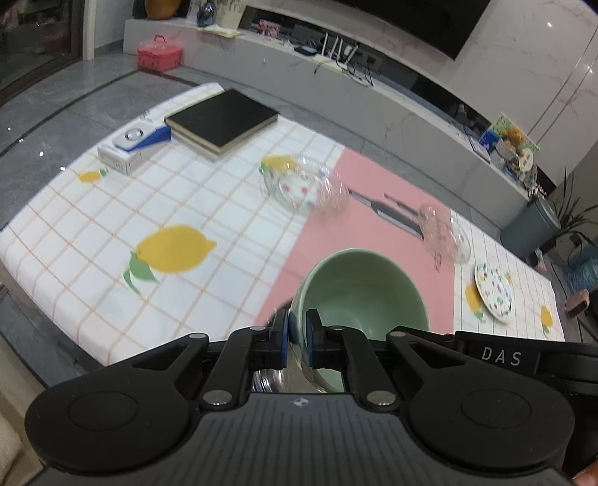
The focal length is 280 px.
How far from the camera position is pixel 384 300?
0.630ft

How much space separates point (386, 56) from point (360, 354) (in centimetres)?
179.6

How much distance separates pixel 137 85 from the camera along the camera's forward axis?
4.020 ft

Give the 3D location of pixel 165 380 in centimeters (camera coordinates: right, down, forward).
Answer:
(-3.6, 3.5, 6.2)

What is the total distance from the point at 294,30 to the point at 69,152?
1452 mm

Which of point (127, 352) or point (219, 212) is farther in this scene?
point (219, 212)

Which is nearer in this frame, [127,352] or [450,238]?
[127,352]

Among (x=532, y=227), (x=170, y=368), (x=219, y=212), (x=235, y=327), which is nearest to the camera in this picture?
(x=170, y=368)

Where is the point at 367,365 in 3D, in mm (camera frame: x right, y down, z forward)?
(20, 34, 76)

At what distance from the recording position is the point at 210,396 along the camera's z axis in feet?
0.194

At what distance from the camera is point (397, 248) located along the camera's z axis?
45.8 centimetres

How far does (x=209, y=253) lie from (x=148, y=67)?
1.803m

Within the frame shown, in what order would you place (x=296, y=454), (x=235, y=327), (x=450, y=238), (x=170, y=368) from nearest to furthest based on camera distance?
(x=296, y=454)
(x=170, y=368)
(x=235, y=327)
(x=450, y=238)

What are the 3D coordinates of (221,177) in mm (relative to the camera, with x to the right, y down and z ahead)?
(-125, -116, 423)

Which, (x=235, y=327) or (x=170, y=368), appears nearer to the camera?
(x=170, y=368)

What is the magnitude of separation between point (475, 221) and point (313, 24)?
1571 millimetres

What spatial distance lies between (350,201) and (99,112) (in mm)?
1361

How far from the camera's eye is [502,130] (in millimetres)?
1286

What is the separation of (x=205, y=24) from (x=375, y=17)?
1.057m

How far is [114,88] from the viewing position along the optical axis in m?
1.153

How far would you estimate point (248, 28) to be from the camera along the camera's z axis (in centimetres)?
141.0

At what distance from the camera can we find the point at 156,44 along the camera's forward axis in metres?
1.269

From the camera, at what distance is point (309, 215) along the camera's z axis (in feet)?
1.425
